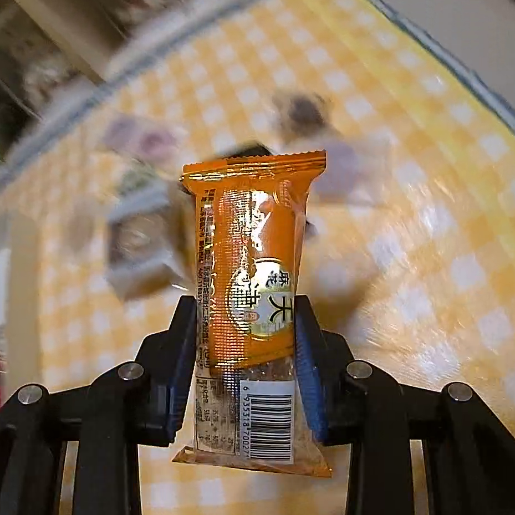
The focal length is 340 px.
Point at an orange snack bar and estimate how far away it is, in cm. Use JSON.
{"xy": [253, 200], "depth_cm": 11.3}
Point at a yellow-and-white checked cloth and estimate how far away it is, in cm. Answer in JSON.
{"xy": [471, 278], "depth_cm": 16.8}
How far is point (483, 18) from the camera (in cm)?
24.9
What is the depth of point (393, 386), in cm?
6.8
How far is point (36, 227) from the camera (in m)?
0.369
